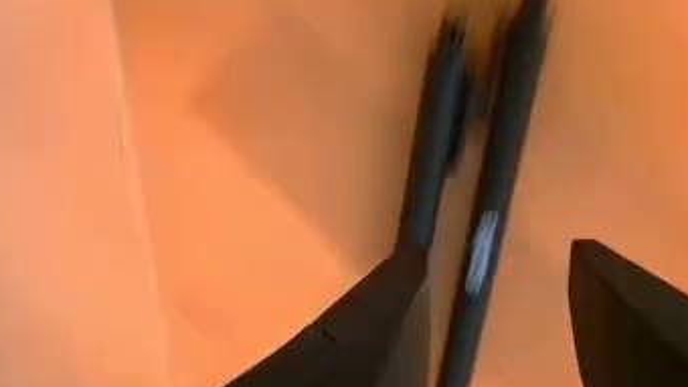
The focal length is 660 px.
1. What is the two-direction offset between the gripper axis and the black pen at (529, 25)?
right 0.011 metres and up 0.028 metres
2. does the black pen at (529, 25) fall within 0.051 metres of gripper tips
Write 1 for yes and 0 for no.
0
